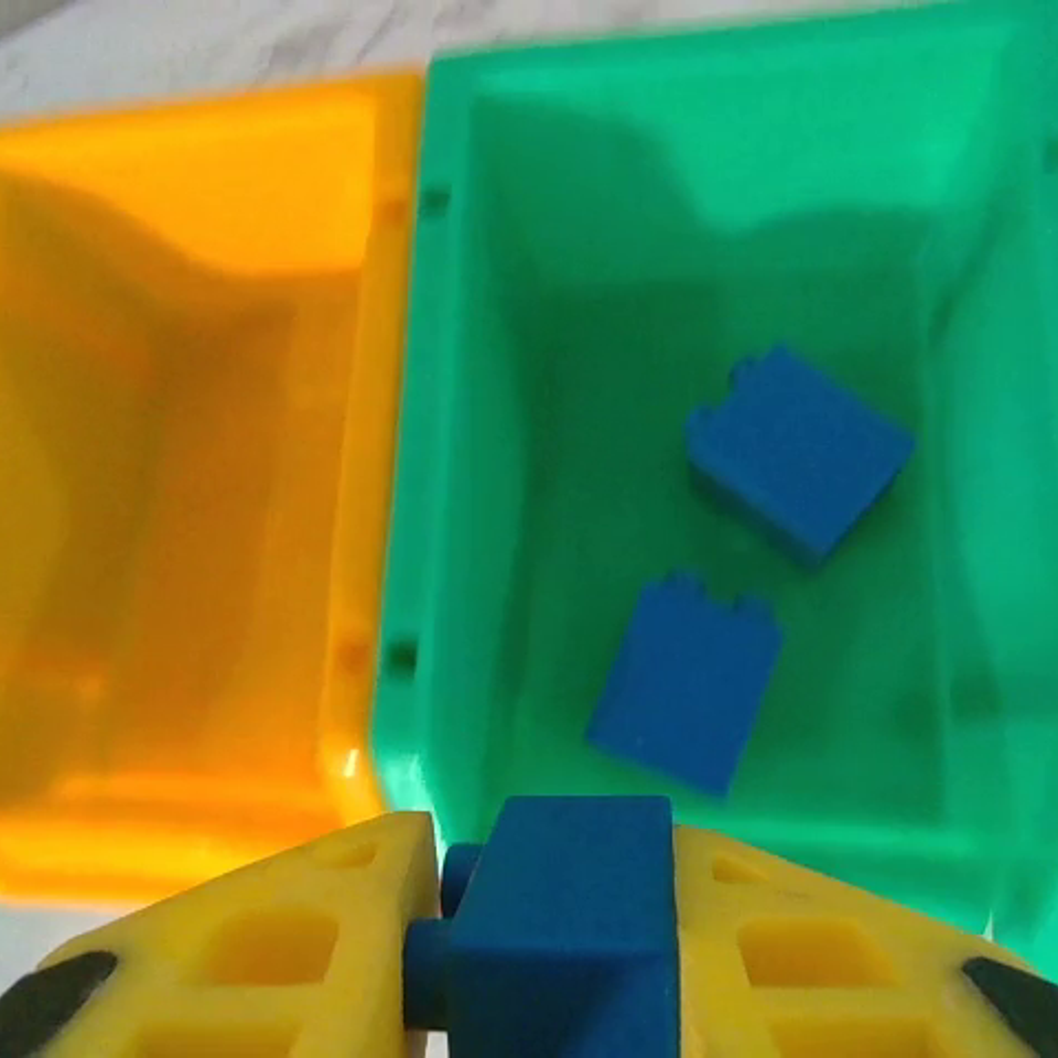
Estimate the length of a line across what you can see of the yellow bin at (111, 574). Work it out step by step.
Actual size ≈ 17.9 cm
Edges: (96, 897), (141, 111)
Size in pixels = √((141 - 96)² + (897 - 111)²) = 787 px
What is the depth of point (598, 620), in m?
0.22
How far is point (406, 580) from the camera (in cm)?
15.2
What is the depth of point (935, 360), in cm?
20.8
